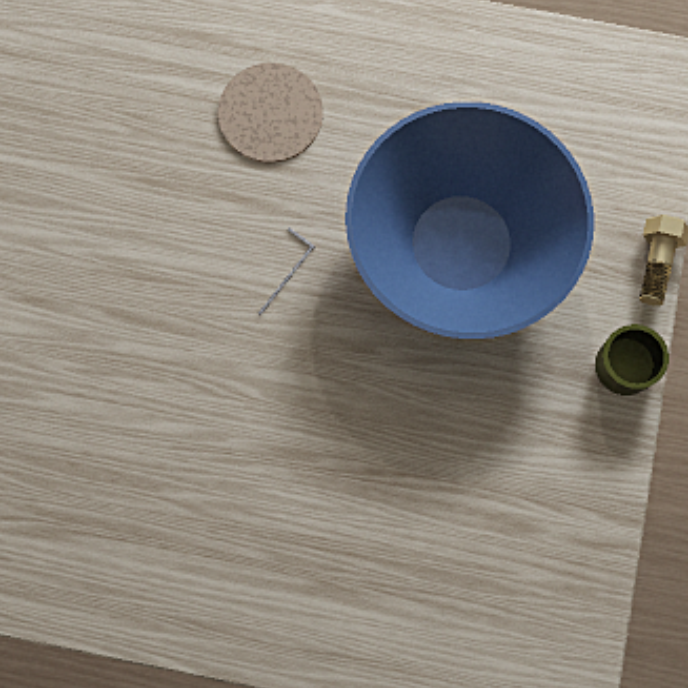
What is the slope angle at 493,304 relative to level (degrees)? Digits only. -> 50
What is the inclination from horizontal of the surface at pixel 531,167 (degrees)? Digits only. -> 51
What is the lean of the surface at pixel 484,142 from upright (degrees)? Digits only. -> 39
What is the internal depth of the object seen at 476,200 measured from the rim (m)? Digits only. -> 0.061
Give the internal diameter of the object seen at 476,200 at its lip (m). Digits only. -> 0.179
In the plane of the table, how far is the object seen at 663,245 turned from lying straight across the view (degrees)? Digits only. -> 75
